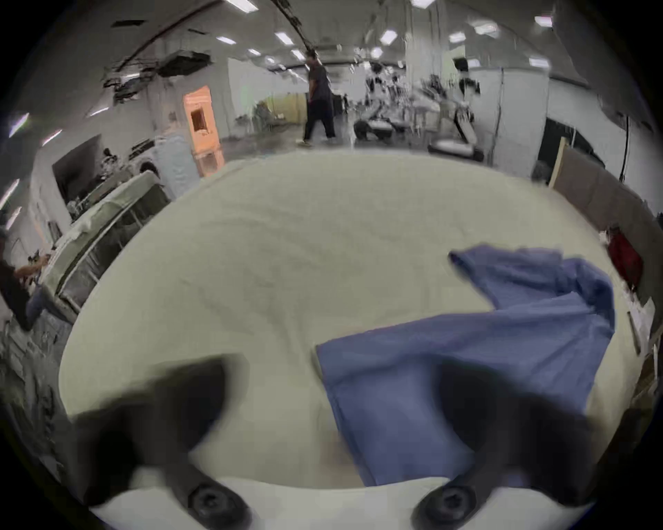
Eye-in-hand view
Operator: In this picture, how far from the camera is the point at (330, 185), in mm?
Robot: Its depth is about 458 mm.
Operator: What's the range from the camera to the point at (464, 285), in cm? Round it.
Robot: Somewhere near 22 cm.
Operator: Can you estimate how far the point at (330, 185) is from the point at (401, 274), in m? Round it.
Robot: approx 0.32 m
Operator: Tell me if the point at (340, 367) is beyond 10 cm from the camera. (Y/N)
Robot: Y
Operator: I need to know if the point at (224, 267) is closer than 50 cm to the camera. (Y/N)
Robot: Y
